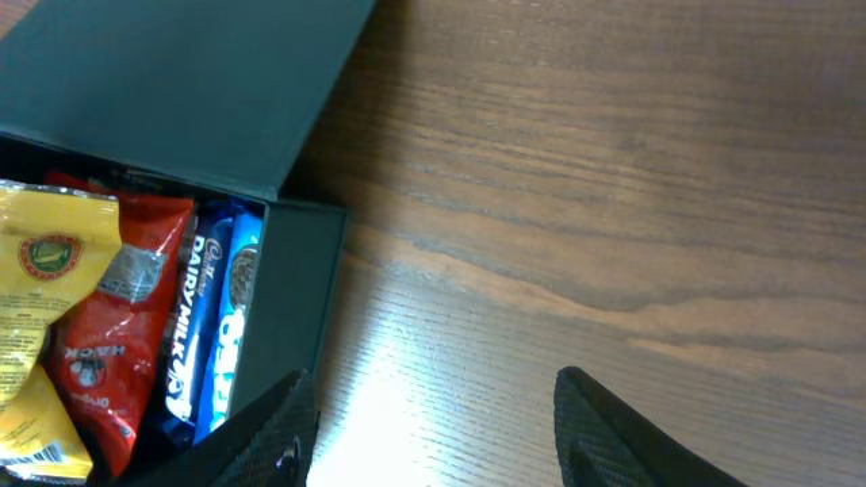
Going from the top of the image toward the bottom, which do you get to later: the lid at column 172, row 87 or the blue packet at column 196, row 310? the blue packet
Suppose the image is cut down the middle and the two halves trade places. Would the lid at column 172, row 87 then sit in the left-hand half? no
